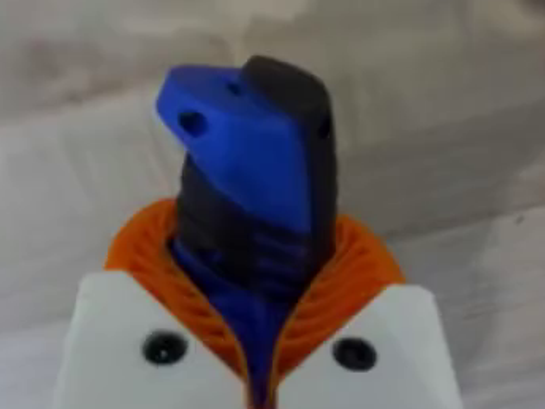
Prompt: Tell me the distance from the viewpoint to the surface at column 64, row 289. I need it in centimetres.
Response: 23.7 centimetres

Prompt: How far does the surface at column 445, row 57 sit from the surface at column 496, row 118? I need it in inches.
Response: 1.3 inches

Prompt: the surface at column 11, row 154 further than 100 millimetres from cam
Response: yes

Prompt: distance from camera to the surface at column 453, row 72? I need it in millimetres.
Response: 210 millimetres

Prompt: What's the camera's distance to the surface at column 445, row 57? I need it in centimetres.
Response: 20.7 centimetres

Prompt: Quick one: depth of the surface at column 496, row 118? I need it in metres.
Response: 0.219 metres

